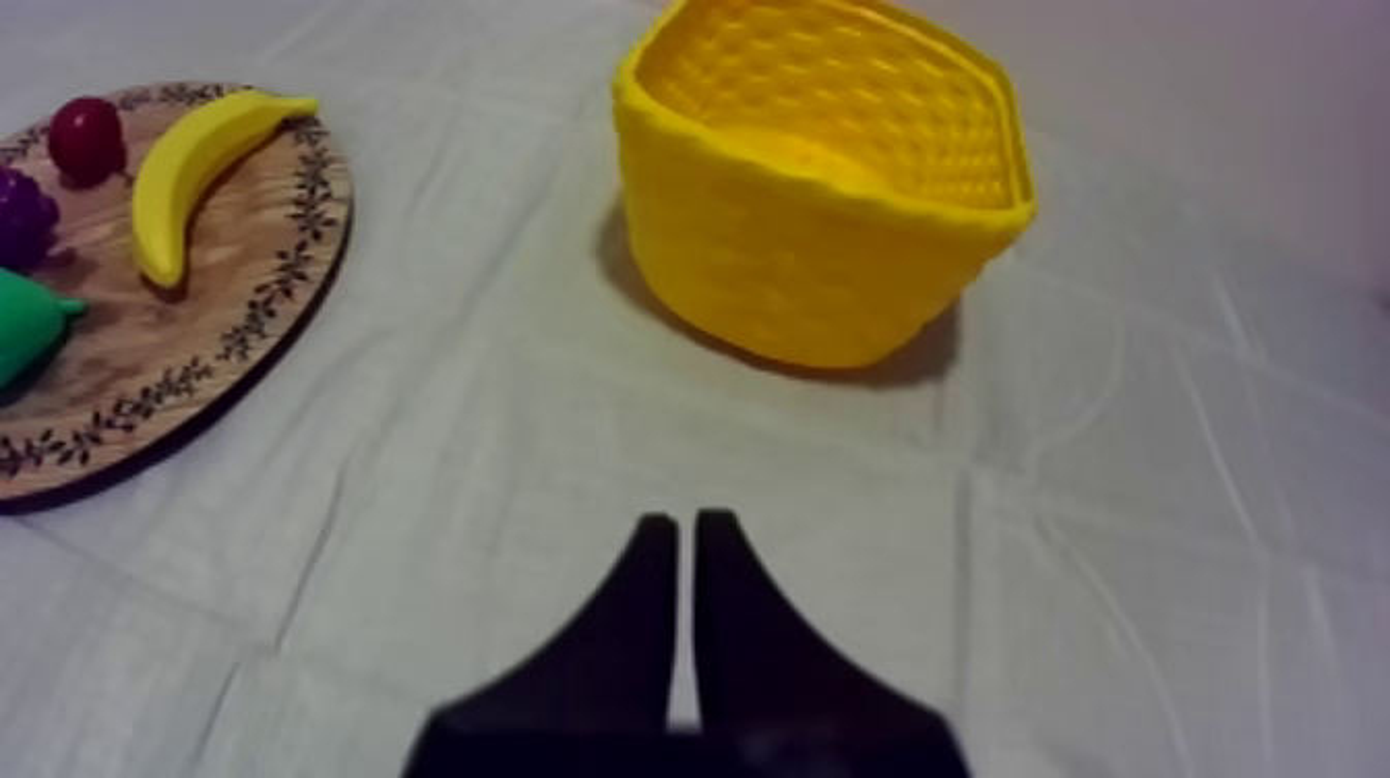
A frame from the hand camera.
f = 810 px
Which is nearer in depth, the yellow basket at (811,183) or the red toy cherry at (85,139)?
The yellow basket.

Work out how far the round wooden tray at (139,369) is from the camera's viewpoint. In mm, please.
About 275 mm.

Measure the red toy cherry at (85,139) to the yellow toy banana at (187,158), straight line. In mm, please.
About 84 mm.

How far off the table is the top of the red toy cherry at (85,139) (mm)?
About 40 mm.

